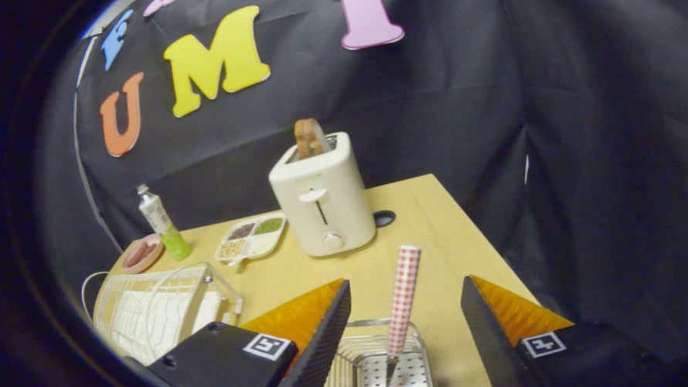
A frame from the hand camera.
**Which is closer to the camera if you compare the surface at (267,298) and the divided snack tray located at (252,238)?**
surface at (267,298)

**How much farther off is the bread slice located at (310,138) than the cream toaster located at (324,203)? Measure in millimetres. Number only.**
55

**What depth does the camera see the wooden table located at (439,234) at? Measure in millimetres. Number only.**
359

